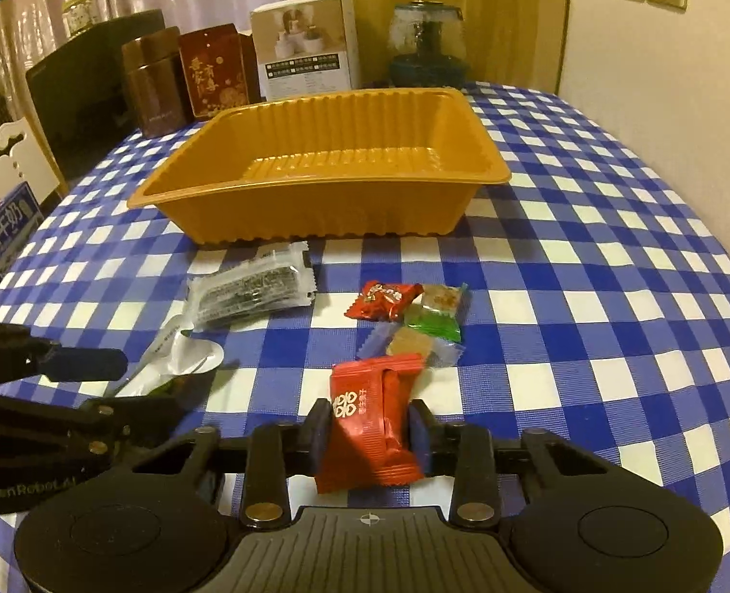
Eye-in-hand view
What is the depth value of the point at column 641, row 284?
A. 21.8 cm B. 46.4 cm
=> A
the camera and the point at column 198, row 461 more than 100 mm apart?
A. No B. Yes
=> A
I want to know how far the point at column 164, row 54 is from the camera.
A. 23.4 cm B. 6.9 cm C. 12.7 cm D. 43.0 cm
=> D
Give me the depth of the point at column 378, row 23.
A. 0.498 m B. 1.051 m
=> A
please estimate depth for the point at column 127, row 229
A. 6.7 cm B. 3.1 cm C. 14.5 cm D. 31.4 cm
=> D
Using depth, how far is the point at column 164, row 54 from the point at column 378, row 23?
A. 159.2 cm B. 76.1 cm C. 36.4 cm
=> C
